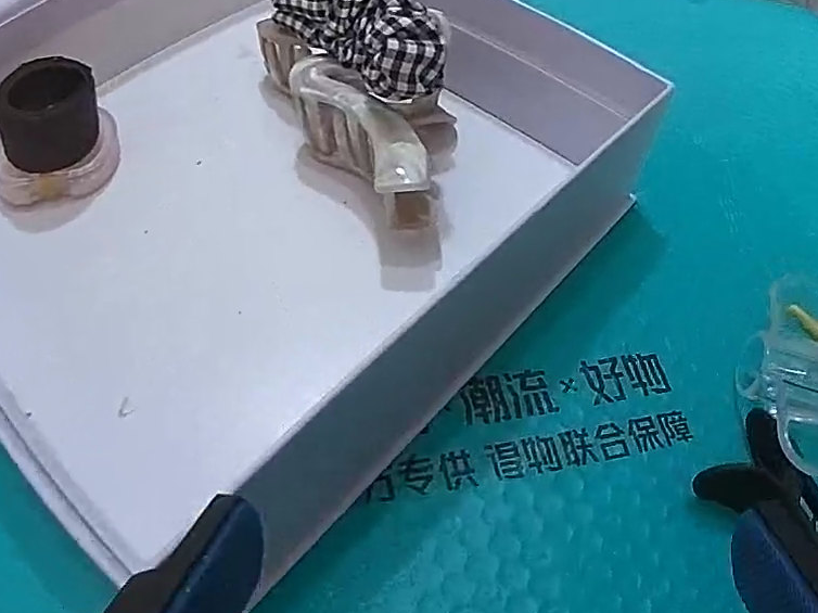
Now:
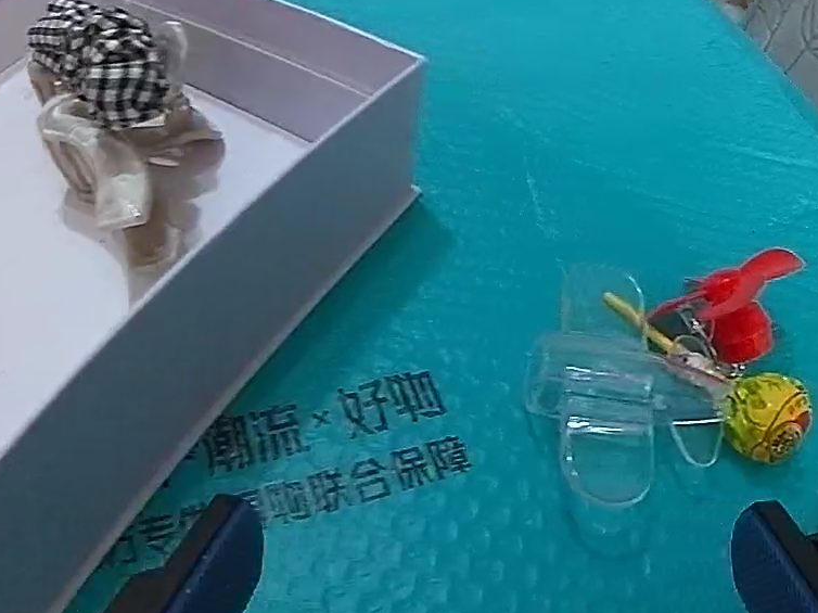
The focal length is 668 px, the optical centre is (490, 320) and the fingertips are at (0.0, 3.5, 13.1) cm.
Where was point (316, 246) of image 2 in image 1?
[574, 234]
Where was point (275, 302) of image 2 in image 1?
[539, 278]
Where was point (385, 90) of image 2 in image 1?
[645, 109]
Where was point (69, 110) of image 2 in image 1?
[326, 73]
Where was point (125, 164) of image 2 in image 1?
[400, 133]
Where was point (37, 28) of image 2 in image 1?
out of view
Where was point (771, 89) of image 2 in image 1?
out of view
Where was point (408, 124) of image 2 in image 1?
[643, 139]
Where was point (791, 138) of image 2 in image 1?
out of view
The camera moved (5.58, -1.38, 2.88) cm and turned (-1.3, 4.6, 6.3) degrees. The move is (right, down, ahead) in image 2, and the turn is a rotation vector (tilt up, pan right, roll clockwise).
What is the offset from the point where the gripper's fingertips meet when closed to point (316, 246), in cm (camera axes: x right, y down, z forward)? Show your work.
Same point in image 1: (574, 234)
Lens distortion: small
With the camera's turn undone = (574, 234) rotated by (1.3, -4.6, -6.3) degrees = (510, 213)
Parallax in x = 510 - 316 = 194 px
Pixels from centre = 510 - 490 = 20 px
Depth = (focal length × move right - pixels from centre × move ahead) / parallax = (668 × 5.58 - 20 × 2.88) / 194 = (3727.44 - 57.6) / 194 = 3669.84 / 194 = 18.9 cm
Right of the camera ≈ -5.1 cm
Down from the camera ≈ -2.1 cm
From the fingertips = (right, down, depth) - fingertips = (-5.1, -2.1, 18.9) - (0.0, 3.5, 13.1) = (-5.1, -5.6, 5.8) cm
Between the fingers? no
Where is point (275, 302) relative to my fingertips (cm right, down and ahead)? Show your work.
Same point in image 1: (539, 278)
Lens distortion: small
With the camera's turn undone = (539, 278) rotated by (1.3, -4.6, -6.3) degrees = (480, 261)
Parallax in x = 480 - 275 = 205 px
Pixels from centre = 480 - 490 = -10 px
Depth = (focal length × move right - pixels from centre × move ahead) / parallax = (668 × 5.58 - (-10) × 2.88) / 205 = (3727.44 - (-28.8)) / 205 = 3756.24 / 205 = 18.3 cm
Right of the camera ≈ -6.1 cm
Down from the camera ≈ -0.5 cm
From the fingertips = (right, down, depth) - fingertips = (-6.1, -0.5, 18.3) - (0.0, 3.5, 13.1) = (-6.1, -4.0, 5.2) cm
Between the fingers? no
